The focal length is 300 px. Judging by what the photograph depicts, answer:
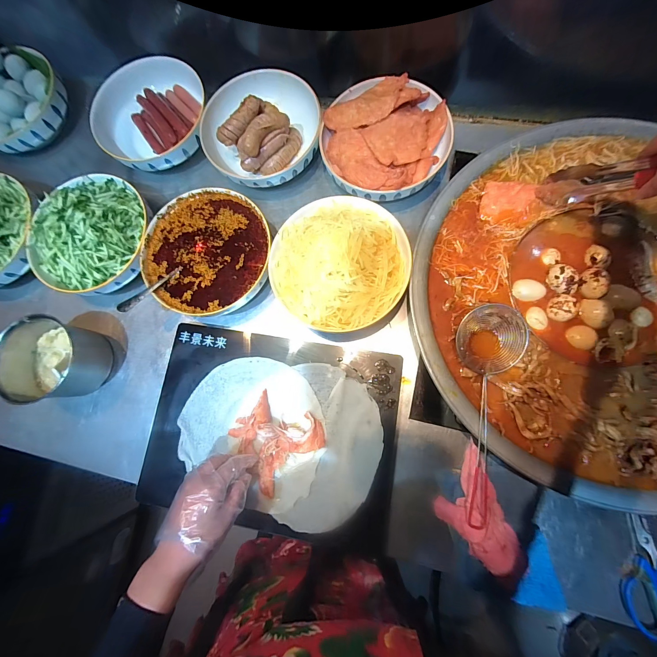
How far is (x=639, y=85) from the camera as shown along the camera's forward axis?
61.4 centimetres

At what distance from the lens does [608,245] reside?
18.07 inches

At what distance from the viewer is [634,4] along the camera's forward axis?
1.849ft

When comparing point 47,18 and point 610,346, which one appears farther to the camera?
point 47,18

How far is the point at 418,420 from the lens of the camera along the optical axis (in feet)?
1.62

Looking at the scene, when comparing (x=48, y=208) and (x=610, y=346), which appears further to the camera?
(x=48, y=208)

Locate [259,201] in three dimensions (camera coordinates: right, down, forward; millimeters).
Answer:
(-136, -250, 595)

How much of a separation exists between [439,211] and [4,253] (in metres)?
0.79

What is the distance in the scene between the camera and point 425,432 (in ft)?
1.61

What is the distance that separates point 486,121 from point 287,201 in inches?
16.21

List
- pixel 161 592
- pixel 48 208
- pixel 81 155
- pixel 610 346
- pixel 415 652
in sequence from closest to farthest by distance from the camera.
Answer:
pixel 415 652 → pixel 161 592 → pixel 610 346 → pixel 48 208 → pixel 81 155

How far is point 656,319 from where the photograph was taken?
0.44 meters

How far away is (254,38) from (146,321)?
613 millimetres

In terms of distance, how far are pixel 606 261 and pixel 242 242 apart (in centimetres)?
56.9

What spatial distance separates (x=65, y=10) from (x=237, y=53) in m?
0.43

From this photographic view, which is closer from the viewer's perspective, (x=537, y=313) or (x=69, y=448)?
(x=537, y=313)

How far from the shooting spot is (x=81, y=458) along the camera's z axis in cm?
52.6

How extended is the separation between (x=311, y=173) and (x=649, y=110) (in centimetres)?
70.7

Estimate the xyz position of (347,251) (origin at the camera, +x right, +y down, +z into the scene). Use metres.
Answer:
(0.028, -0.111, 0.436)

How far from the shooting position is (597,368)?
17.17 inches

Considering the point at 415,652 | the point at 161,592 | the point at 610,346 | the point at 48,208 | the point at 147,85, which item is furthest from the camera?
the point at 147,85

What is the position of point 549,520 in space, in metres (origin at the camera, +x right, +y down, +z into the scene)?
(0.328, 0.285, 0.448)

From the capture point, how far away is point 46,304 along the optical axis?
0.60 m
